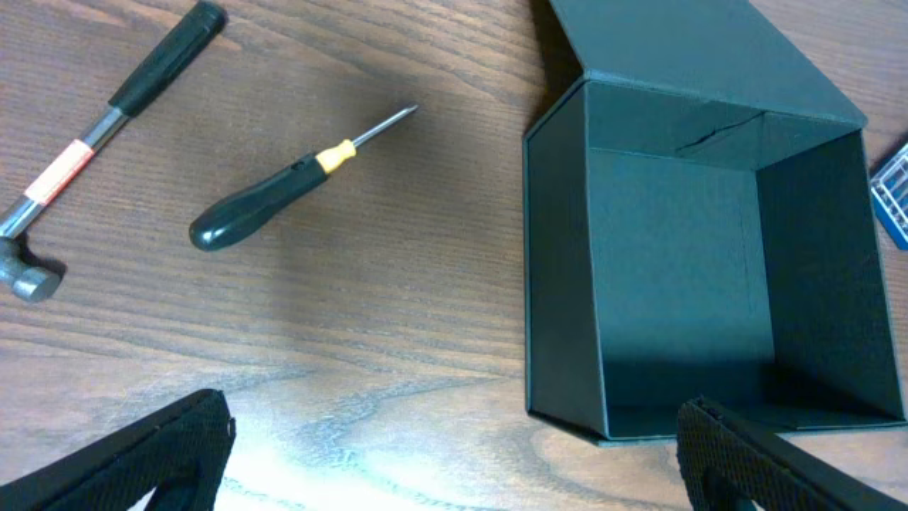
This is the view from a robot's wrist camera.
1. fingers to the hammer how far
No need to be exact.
Estimated at 0.24 m.
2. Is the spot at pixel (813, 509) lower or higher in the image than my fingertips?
In the image, the spot at pixel (813, 509) appears lower than the fingertips.
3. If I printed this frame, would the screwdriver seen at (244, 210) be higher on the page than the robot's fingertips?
Yes.
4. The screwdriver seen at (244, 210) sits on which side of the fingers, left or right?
left
